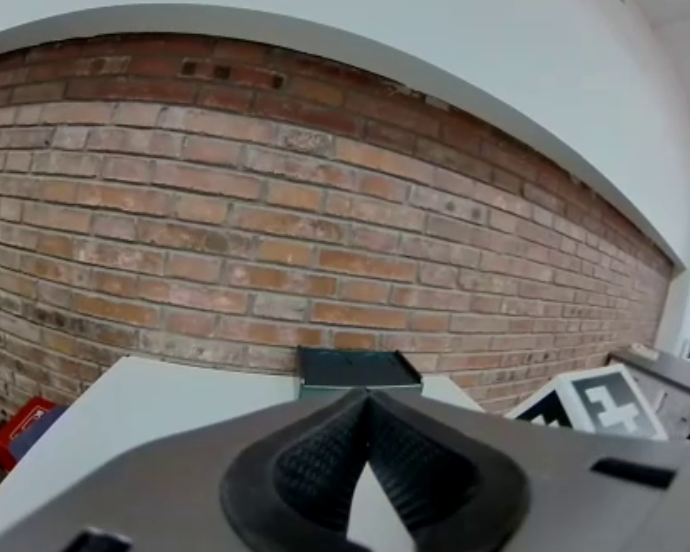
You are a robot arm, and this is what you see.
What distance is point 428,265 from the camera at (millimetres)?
600

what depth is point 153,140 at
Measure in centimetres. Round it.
42

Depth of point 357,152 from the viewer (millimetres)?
514

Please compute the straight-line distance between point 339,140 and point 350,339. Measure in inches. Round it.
18

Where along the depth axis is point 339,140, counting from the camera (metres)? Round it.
0.50

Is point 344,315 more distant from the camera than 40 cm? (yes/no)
yes

